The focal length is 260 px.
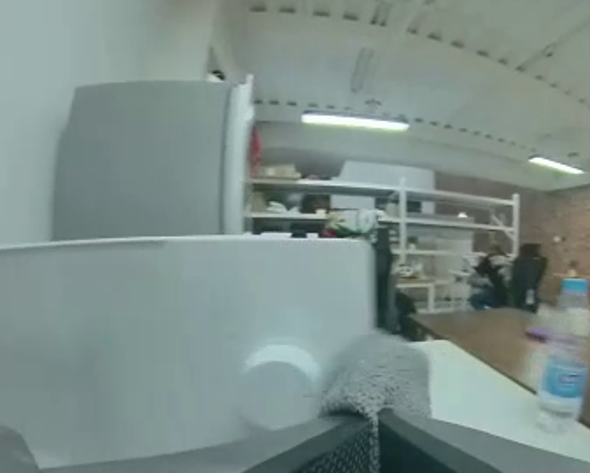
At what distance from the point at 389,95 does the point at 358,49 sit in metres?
1.024

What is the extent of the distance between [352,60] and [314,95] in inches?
38.38

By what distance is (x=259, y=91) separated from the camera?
3702 mm

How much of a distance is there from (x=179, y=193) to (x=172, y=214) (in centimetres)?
6.2

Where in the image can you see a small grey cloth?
(380, 377)

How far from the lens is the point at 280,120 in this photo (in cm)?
416.5

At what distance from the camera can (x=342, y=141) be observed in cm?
430.7

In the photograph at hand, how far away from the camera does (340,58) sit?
2768 millimetres

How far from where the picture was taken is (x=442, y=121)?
3.737 metres

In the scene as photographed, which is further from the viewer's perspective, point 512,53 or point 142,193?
point 512,53

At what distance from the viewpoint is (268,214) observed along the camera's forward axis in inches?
138.29

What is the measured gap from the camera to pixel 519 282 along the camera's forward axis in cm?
229.6

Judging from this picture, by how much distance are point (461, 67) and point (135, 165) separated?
3193 millimetres

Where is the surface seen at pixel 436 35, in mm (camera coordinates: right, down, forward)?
(1231, -2042, 2093)

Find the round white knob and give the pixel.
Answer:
(279, 388)

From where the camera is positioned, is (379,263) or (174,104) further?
(379,263)

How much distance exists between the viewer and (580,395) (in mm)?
177

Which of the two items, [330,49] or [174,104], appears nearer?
[174,104]

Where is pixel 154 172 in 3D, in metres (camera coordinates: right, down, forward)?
(-0.409, -0.188, 0.778)
